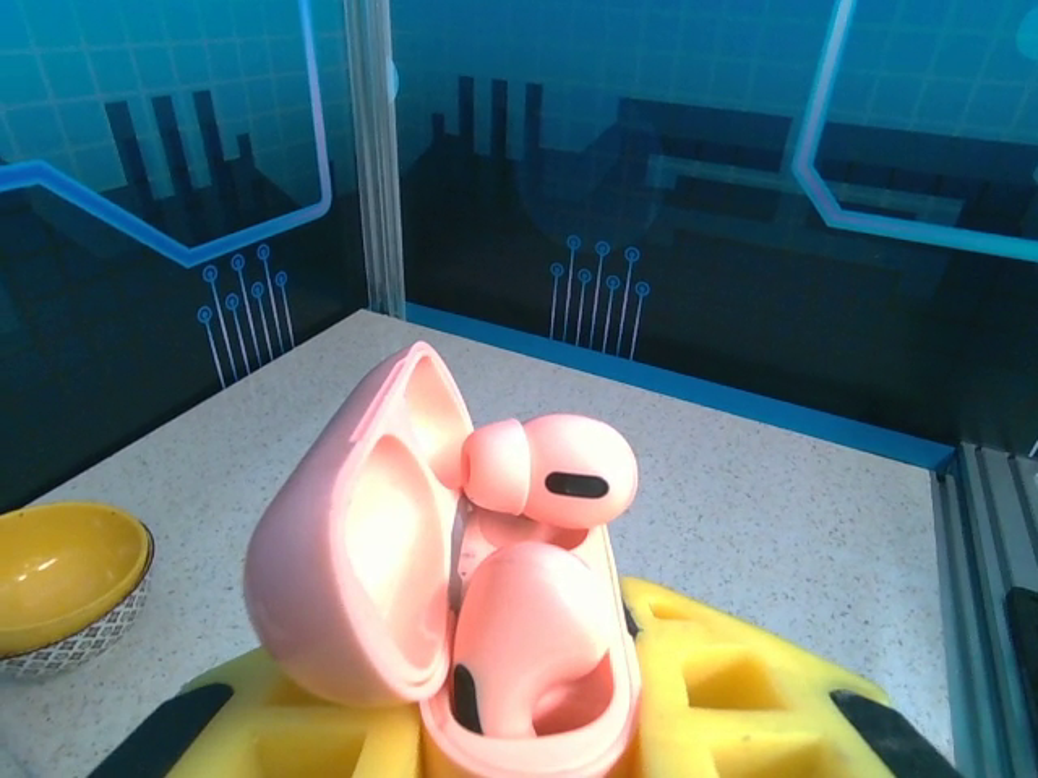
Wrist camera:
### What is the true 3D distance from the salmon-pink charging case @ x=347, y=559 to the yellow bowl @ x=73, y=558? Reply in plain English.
About 19.2 inches, straight-line.

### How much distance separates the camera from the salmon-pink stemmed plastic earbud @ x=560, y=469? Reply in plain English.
The depth is 3.2 inches.

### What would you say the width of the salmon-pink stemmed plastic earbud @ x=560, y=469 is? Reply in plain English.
About 0.6 inches, judging by the image.

